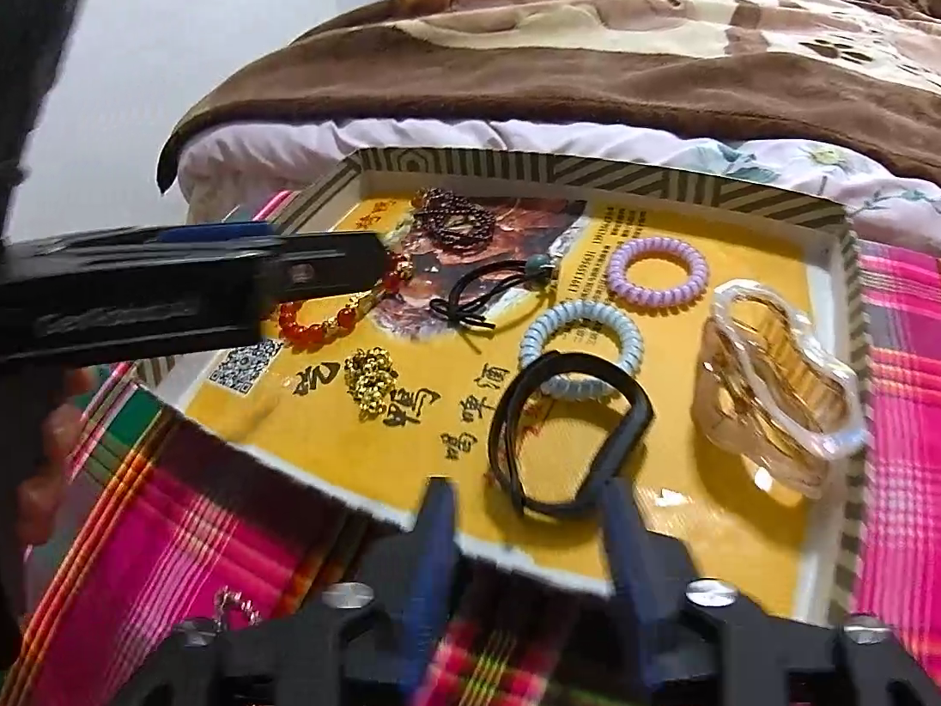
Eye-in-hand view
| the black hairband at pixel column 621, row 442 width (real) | 5 cm |
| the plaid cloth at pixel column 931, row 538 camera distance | 15 cm |
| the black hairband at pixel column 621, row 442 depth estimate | 18 cm |
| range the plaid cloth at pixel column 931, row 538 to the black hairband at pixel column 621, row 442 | 14 cm |
